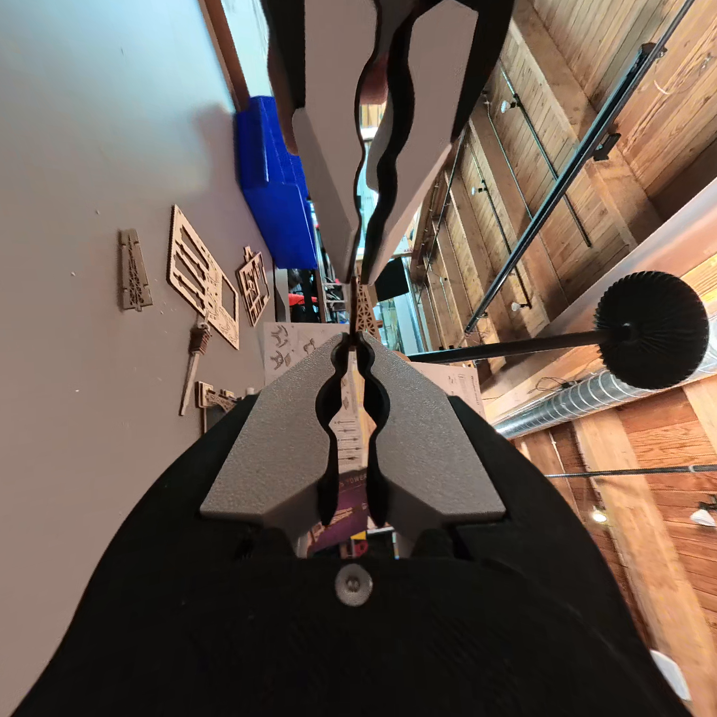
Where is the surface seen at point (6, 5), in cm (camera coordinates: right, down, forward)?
(-18.3, -18.3, 16.4)

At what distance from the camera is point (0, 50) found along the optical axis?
0.513 ft

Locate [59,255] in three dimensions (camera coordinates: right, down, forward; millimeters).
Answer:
(-166, -57, 173)

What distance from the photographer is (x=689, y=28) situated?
2.247 metres

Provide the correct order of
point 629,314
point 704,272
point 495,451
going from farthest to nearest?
point 704,272
point 629,314
point 495,451

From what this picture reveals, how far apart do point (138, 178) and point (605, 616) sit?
1.167 feet

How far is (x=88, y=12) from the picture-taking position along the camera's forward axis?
22.8 centimetres

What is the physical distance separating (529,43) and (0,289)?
16.790 feet

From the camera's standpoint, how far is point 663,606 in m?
2.672

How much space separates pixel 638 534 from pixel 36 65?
4169 millimetres

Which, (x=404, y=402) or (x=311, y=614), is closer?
(x=311, y=614)

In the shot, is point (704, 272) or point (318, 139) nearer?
point (318, 139)

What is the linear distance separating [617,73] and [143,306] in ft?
14.008

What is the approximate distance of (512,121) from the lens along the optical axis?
4373 millimetres

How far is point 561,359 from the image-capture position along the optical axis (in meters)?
3.079

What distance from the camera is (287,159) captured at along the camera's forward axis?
74.3 centimetres

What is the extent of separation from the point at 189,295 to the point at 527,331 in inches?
198.42

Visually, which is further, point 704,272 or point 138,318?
point 704,272

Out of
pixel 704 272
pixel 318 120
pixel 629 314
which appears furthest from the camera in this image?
pixel 704 272

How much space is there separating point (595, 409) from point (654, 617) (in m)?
1.873

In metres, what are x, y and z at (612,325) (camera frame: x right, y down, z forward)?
(0.941, -0.124, 1.208)

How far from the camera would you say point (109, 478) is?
0.609 ft

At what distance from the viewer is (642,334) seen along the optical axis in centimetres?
109.9
